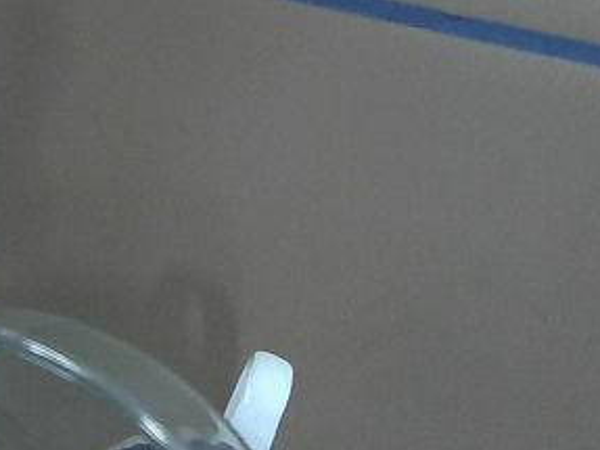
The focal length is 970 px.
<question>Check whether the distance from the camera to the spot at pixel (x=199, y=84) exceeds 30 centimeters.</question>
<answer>yes</answer>
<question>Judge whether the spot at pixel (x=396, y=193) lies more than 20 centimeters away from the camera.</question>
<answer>yes</answer>
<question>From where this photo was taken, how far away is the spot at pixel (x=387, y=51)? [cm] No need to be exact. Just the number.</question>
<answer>39</answer>
